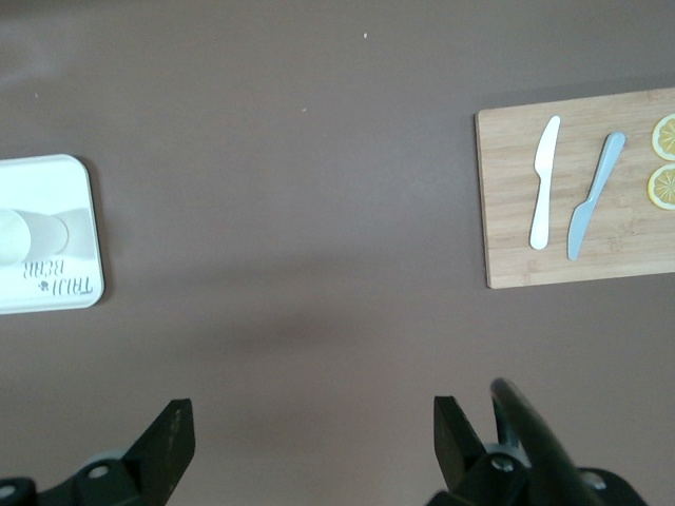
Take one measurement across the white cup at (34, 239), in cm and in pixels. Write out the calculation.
Actual span ≈ 6.3 cm
Endpoints: (34, 213), (34, 260)
Span in the image = 260 − 213 = 47 px
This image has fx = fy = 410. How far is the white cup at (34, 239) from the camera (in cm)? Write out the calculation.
Depth = focal length × actual span / span in the image = 410 × 6.3 / 47 = 55.0 cm
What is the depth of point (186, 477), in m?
0.622
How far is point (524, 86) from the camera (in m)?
0.533
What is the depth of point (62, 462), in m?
0.632
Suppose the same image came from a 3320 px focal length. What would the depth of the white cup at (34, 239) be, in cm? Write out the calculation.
Depth = focal length × actual span / span in the image = 3320 × 6.3 / 47 = 445.0 cm
